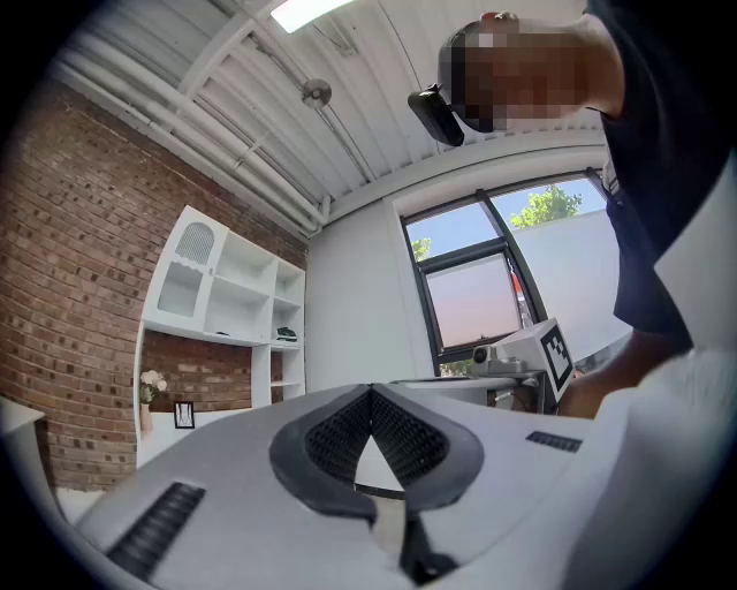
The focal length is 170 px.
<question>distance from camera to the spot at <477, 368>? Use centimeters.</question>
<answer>Depth: 17.5 cm.</answer>
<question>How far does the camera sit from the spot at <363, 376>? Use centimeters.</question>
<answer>Around 129.1 cm.</answer>
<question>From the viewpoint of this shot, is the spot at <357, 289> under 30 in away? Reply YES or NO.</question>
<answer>NO</answer>
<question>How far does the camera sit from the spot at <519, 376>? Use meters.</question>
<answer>Estimated at 0.124 m.</answer>
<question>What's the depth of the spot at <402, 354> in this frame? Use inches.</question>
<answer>That's 48.5 in.</answer>
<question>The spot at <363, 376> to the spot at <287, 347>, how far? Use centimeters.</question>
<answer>Just about 61.8 cm.</answer>
